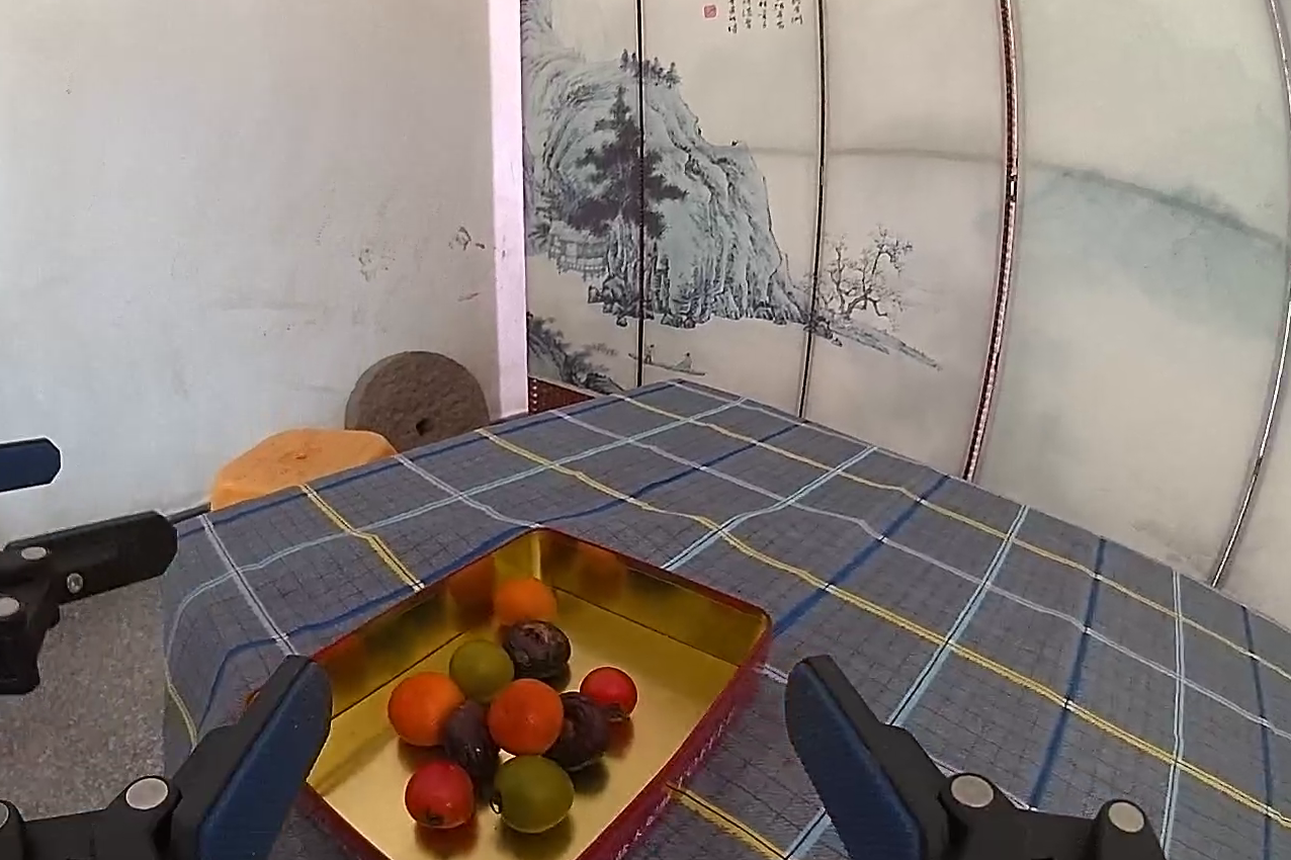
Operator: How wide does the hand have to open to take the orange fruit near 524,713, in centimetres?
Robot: 3.4 cm
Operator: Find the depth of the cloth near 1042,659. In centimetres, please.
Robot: 33.5 cm
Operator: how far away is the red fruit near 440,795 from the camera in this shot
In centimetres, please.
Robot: 24.9 cm
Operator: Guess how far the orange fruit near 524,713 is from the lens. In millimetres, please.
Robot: 273 mm
